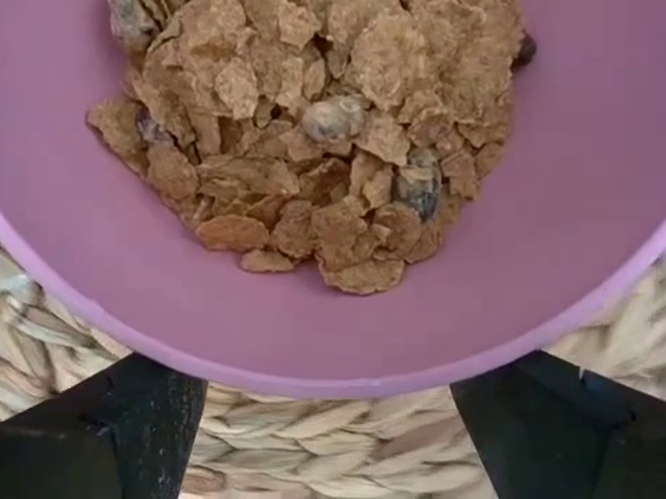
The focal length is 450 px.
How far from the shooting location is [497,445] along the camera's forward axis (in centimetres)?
8.8

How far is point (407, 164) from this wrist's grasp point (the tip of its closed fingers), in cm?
4.6

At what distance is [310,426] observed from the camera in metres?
0.156

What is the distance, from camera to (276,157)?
118 millimetres

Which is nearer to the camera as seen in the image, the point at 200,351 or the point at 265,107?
the point at 200,351

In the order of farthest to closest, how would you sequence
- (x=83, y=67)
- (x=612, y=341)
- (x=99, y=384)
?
(x=612, y=341) > (x=83, y=67) > (x=99, y=384)

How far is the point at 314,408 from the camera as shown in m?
0.157

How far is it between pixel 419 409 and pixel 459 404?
0.063 m

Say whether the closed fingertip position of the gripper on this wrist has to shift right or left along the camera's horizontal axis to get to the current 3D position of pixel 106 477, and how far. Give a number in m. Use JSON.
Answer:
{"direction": "left", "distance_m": 0.028}

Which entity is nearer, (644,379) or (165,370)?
(165,370)

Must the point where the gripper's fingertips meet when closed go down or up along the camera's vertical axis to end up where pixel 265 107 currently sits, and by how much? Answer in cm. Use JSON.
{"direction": "up", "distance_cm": 5.6}

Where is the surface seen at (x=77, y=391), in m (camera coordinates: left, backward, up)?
(0.038, -0.063, -0.021)

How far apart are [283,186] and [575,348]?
0.398ft

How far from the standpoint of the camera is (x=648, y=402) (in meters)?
0.069

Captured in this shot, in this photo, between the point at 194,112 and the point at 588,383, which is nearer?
the point at 588,383

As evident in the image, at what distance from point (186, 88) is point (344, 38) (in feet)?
0.140

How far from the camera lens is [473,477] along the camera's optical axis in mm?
164

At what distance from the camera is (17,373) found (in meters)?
0.146

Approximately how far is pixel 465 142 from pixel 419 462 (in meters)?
0.111

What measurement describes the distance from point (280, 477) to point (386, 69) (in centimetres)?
13.7

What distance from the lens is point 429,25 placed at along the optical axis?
11.8 cm

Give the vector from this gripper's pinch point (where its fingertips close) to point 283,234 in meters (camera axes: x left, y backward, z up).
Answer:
(0.013, -0.007, 0.023)

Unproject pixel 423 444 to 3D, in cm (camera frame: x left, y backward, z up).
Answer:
(-3.2, -16.1, -6.9)

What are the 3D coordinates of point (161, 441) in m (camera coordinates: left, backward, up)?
(0.029, -0.072, -0.032)

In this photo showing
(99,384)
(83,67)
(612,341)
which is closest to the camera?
(99,384)

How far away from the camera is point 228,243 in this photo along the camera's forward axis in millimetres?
117
